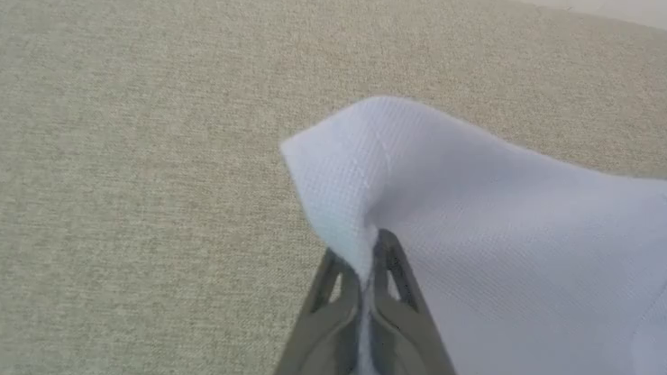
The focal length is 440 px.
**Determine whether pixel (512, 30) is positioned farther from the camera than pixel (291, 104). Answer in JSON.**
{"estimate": true}

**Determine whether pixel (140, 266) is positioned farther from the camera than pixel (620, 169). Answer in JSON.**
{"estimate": false}

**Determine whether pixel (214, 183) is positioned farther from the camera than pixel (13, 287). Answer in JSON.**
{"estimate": true}

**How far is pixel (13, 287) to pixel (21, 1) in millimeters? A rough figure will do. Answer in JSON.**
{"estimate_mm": 173}

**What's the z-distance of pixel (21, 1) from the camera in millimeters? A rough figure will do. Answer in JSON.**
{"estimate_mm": 247}

